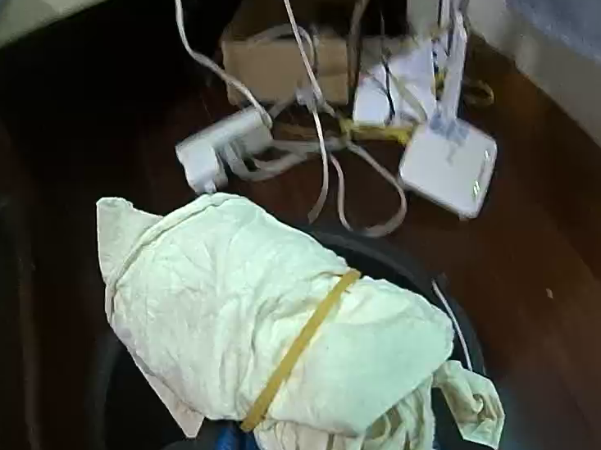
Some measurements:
Q1. A box must be placed so both the crumpled yellowish wad and the white router are to its left in the image. Which one should it sit just beside, the white router or the crumpled yellowish wad? Answer in JSON.
A1. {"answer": "the white router"}

Q2. Trimming the picture strip by strip from its bottom, does the power strip survive longer than the crumpled yellowish wad? Answer in JSON.
A2. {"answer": "yes"}

Q3. Sweeping across the picture rightward, which of the crumpled yellowish wad or the white router gets touched last? Answer in JSON.
A3. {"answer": "the white router"}

Q4. Suppose the crumpled yellowish wad and the power strip were aligned directly in front of the lens, one behind the other. Which would hide the other, the power strip or the crumpled yellowish wad? Answer in JSON.
A4. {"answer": "the crumpled yellowish wad"}

Q5. Sorting items by how far they are from the camera, farthest first, does the crumpled yellowish wad come after the white router? Answer in JSON.
A5. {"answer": "yes"}

Q6. With y measured upward from the image's bottom edge, is the y of the white router greater than the y of the crumpled yellowish wad? Answer in JSON.
A6. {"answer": "yes"}

